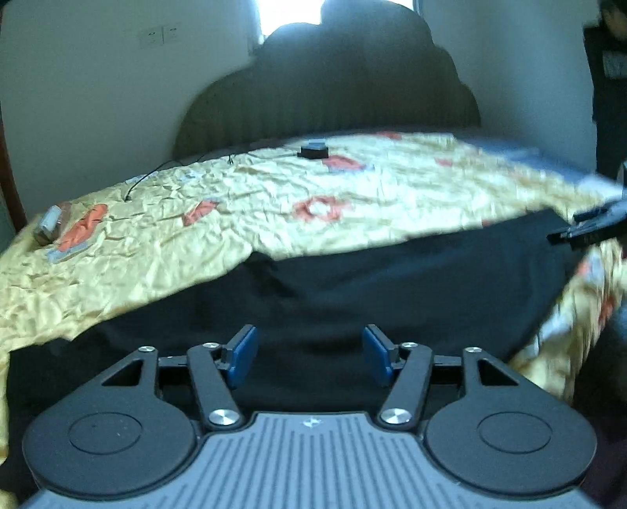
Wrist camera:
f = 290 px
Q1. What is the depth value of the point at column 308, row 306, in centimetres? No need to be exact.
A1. 25 centimetres

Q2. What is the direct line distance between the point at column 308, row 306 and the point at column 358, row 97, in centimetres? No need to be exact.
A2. 136 centimetres

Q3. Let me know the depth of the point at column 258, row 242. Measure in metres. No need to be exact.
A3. 0.35 metres

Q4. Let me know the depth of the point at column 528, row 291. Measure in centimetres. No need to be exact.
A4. 25 centimetres

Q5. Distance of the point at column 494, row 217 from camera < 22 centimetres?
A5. Nope

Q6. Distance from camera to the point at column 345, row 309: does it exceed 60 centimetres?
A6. Nope

